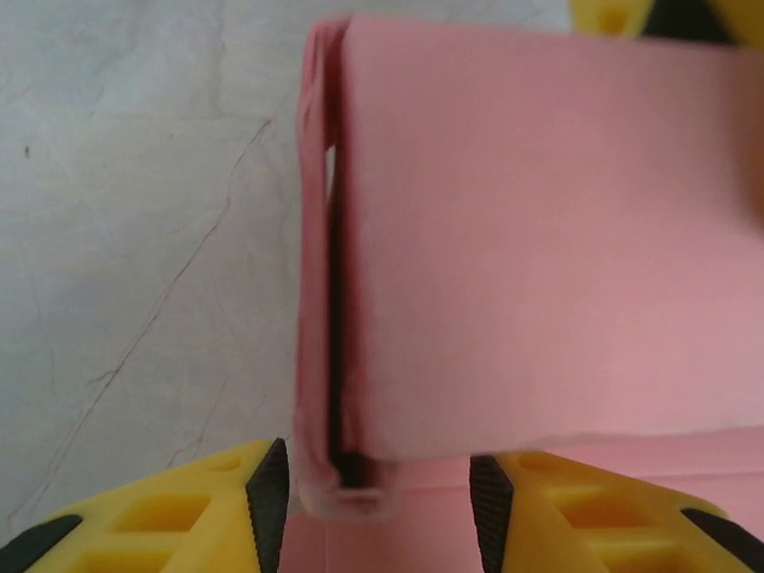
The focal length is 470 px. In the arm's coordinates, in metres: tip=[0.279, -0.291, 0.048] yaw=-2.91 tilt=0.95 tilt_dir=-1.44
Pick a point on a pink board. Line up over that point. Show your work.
Pink board: at (547, 257)
Where the gripper would land: (379, 465)
Gap right in the image ≈ 0.006 m
Gap up in the image ≈ 0.010 m
Image right, in the arm's axes = (cos(yaw), sin(yaw)) = (cos(-2.91), sin(-2.91)) = (-0.973, -0.230)
Image up, in the arm's axes = (-sin(yaw), cos(yaw)) = (0.230, -0.973)
Move = gap right × image right + gap up × image up = 0.006 × (-0.973, -0.230) + 0.010 × (0.230, -0.973) = (-0.004, -0.011) m
Goal = tip + move = (0.279, -0.291) + (-0.004, -0.011) = (0.275, -0.302) m
Length of the move = √((-0.004)² + (-0.011)²) = 0.012 m
Lined up to begin with (within 0.02 m)? 0.012 < 0.02, so yes
